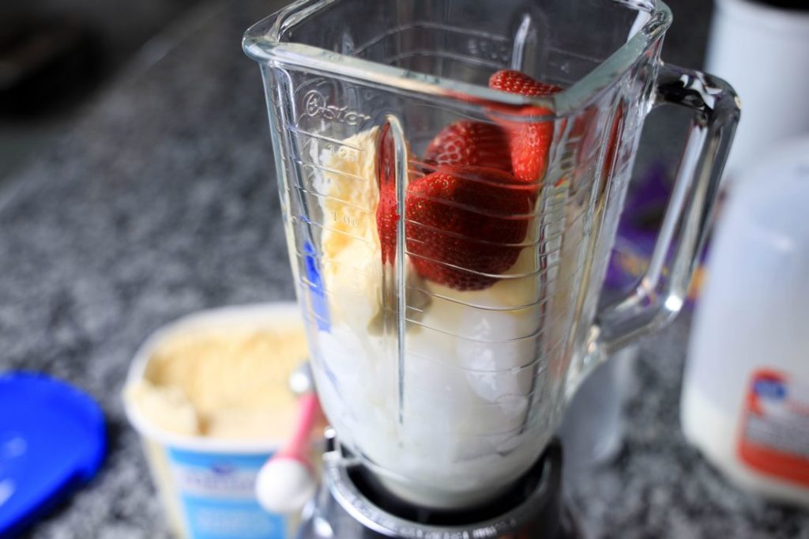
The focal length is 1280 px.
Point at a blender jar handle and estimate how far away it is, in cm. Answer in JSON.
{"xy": [679, 209], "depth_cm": 51.7}
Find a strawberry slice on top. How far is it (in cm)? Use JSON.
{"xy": [466, 225], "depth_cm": 43.1}
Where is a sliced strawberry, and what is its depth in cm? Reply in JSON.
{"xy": [385, 197], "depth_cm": 43.4}
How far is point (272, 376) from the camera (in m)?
0.672
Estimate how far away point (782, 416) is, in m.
0.647
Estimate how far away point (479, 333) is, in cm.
45.2
